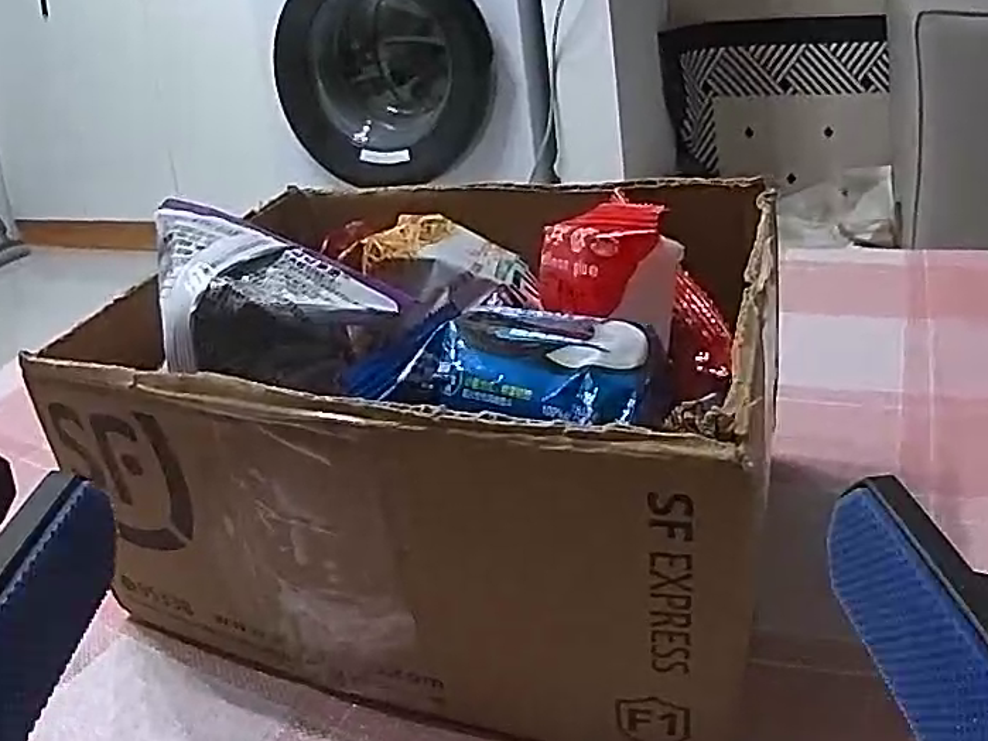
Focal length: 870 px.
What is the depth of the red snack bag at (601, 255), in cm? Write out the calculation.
True size ≈ 3.3 cm
Edges: (543, 246), (642, 262)
Size in the image = √((642 - 543)² + (262 - 246)²) = 100 px
Distance = focal length · true size / size in the image = 870 · 3.3 / 100 = 28.7 cm
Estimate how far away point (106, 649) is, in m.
0.28
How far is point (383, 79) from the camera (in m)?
2.29
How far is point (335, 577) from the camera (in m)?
0.23
